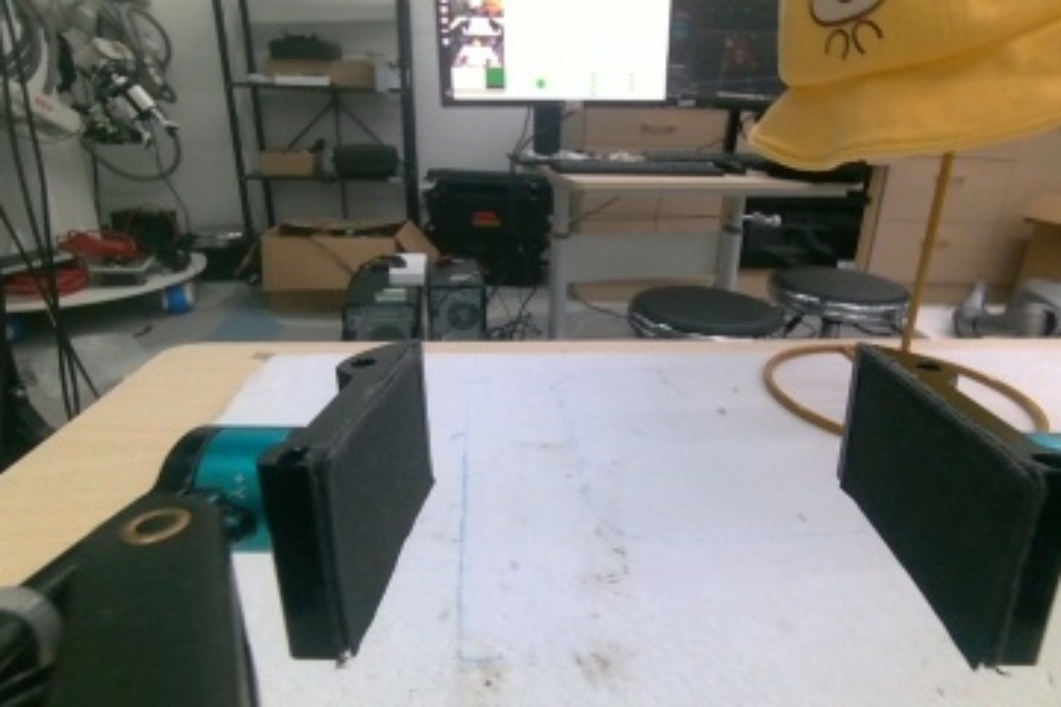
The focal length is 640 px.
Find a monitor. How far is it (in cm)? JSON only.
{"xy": [529, 51], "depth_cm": 159.6}
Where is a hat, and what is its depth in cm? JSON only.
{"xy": [932, 78], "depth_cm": 27.2}
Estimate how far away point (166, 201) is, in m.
2.751
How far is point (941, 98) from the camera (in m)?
0.268
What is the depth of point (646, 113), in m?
2.477
